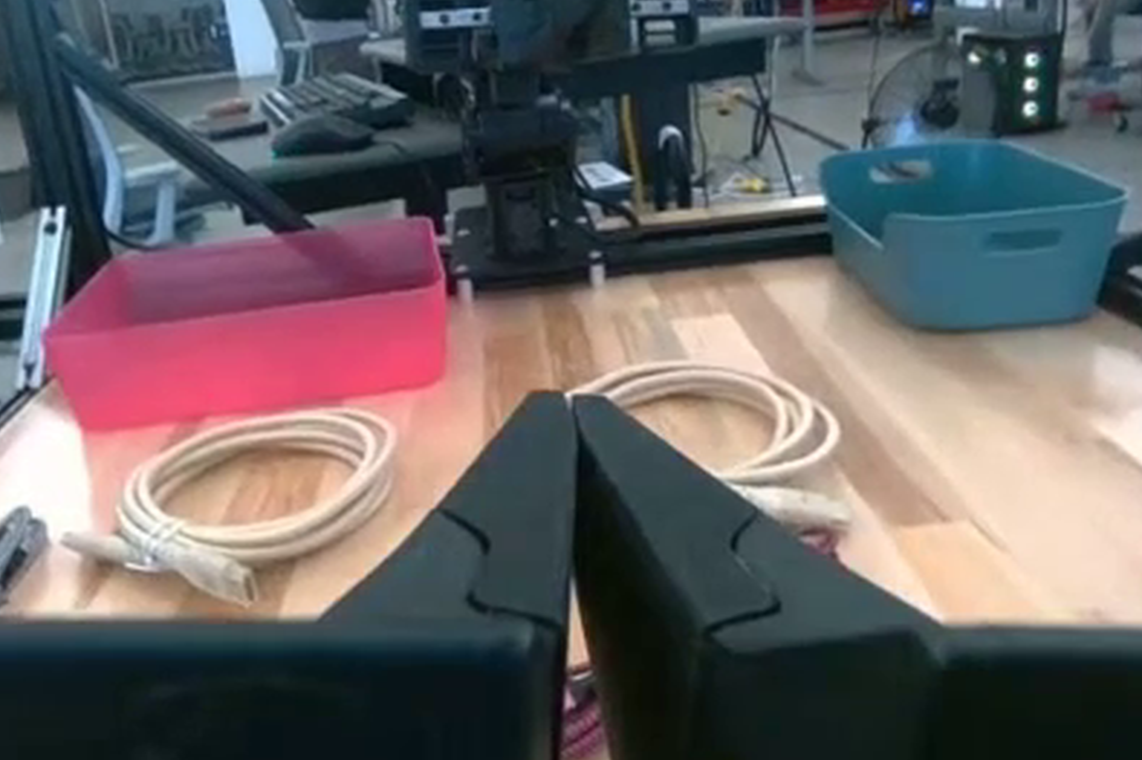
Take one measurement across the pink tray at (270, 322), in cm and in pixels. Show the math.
Actual span ≈ 24.3 cm
Edge pixels: (46, 353), (445, 299)
Span in the image = sqrt((445 - 46)^2 + (353 - 299)^2) = 403 px
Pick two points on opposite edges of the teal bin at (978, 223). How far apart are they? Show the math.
Actual span ≈ 18.1 cm
Edge pixels: (832, 245), (1118, 225)
Span in the image = sqrt((1118 - 832)^2 + (245 - 225)^2) = 287 px
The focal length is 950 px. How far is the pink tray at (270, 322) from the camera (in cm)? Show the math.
Depth = focal length * actual span / span in the image = 950 * 24.3 / 403 = 57.3 cm
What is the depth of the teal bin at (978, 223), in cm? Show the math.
Depth = focal length * actual span / span in the image = 950 * 18.1 / 287 = 59.9 cm
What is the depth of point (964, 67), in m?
4.78
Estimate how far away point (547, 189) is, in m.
0.77
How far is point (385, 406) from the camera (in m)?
0.58
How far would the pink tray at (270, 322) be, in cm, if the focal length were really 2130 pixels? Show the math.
Depth = focal length * actual span / span in the image = 2130 * 24.3 / 403 = 128.4 cm
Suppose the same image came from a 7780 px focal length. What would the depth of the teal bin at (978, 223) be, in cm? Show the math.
Depth = focal length * actual span / span in the image = 7780 * 18.1 / 287 = 490.7 cm
